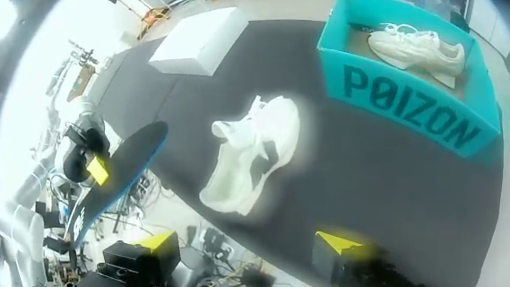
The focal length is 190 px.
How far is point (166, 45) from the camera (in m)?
0.649
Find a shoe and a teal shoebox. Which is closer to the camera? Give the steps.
Shoe: pixel (259, 142), depth ≈ 36.0 cm
Teal shoebox: pixel (373, 88), depth ≈ 27.7 cm
Comparison: 27.7 < 36.0
Answer: teal shoebox
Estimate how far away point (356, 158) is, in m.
0.350
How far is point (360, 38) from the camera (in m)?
0.377
